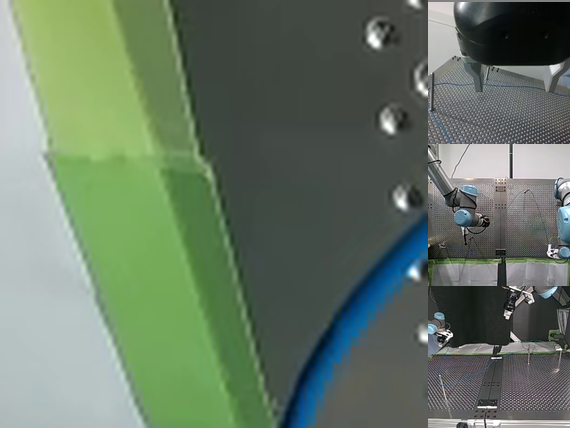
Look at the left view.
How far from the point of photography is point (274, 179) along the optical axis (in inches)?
11.90

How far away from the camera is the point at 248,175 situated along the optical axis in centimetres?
30.4

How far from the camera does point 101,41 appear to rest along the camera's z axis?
0.30 meters

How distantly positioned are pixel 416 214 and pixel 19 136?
0.332 feet

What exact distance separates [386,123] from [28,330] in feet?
0.46

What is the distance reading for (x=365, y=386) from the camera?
13.11 inches

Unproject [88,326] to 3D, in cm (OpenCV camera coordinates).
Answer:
(-3.5, 3.1, 36.3)

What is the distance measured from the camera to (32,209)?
34.1 cm

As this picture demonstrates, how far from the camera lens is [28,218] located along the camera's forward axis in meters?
0.34

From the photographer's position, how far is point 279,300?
12.86 inches

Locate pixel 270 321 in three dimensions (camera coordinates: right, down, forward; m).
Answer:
(0.014, 0.028, 0.333)

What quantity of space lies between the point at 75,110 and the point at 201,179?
1.32 inches

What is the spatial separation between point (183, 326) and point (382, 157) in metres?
0.09

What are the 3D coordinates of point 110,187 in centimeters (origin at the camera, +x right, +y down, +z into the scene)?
(-2.5, -0.6, 32.4)

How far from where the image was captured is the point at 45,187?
0.33 metres

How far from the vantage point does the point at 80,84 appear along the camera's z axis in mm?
308
